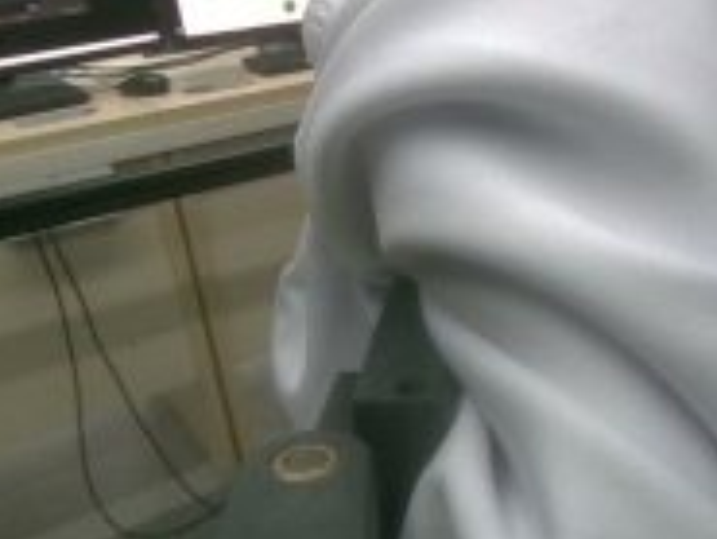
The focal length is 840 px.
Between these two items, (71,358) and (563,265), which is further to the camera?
(71,358)

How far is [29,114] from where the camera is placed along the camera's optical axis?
58.21 inches

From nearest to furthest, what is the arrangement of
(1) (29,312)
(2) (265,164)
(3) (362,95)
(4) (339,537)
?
(4) (339,537) < (3) (362,95) < (2) (265,164) < (1) (29,312)

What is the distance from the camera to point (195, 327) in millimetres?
1578

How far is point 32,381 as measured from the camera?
144.4cm

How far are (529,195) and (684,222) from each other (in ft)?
0.050

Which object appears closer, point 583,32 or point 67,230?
point 583,32

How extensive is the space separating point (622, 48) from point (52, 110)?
1.513 m

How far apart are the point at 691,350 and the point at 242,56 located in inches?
68.88

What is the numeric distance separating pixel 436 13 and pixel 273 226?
153.7cm

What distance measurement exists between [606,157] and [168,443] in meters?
1.740

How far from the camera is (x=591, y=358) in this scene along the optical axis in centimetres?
7.4

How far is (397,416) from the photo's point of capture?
78 mm

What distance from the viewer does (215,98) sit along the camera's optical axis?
4.707 feet

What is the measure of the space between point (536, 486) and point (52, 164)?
4.397 feet

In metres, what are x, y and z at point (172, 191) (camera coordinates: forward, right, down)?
(1.065, -0.218, -0.094)

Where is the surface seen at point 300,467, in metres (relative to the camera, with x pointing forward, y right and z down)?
(0.074, -0.005, 0.017)

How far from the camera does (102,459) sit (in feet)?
5.571

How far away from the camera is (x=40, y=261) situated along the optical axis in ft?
4.617

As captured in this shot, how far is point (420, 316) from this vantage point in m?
0.089

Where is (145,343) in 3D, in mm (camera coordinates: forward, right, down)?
(1534, -360, 128)

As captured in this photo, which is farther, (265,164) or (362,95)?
(265,164)

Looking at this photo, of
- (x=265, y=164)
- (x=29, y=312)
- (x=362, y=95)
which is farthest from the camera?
(x=29, y=312)
